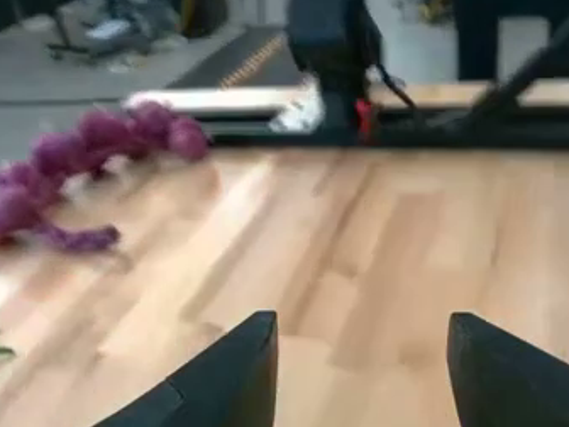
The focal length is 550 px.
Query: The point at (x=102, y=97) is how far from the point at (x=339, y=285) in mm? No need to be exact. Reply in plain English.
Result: As the crow flies, the point at (x=339, y=285) to the point at (x=102, y=97) is 3581 millimeters.
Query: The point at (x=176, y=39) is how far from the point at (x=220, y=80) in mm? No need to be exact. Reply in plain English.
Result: As the crow flies, the point at (x=220, y=80) to the point at (x=176, y=39) is 1237 millimeters.
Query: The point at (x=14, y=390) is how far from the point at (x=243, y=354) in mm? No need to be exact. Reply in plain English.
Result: As the crow flies, the point at (x=243, y=354) to the point at (x=14, y=390) is 378 millimeters.
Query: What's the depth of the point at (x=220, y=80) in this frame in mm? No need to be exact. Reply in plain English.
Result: Along the camera's viewing axis, the point at (x=220, y=80) is 3478 millimeters out.
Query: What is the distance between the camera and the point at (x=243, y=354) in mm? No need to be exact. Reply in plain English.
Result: Seen from the camera, the point at (x=243, y=354) lies at a depth of 83 millimeters.
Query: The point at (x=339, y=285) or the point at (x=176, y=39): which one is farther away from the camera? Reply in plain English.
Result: Between the point at (x=339, y=285) and the point at (x=176, y=39), the greater distance from the camera belongs to the point at (x=176, y=39).
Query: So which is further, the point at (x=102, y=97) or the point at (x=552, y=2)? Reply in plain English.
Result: Of the point at (x=102, y=97) and the point at (x=552, y=2), the one sitting further away is the point at (x=102, y=97).
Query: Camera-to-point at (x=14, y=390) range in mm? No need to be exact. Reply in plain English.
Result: The depth of the point at (x=14, y=390) is 395 millimeters.
